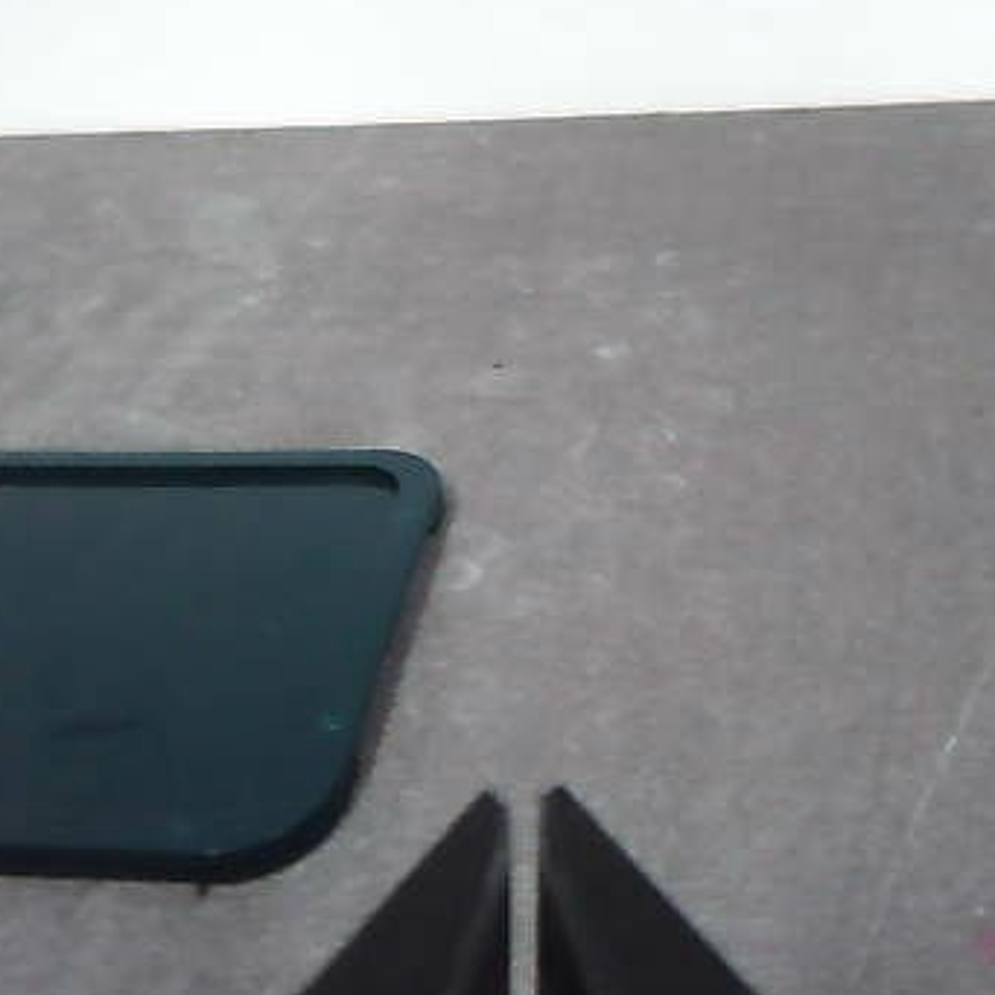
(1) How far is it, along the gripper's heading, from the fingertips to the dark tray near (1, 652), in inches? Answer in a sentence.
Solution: The dark tray near (1, 652) lies ahead of the gripper tips, along the gripper axis, by 7.9 in.
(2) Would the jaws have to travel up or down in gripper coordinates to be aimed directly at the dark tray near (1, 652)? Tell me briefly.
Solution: It's down in the gripper's frame.
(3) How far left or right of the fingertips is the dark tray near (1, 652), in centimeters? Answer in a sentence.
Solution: In the left-right direction, the dark tray near (1, 652) is displaced from the claw by 13.4 cm left.
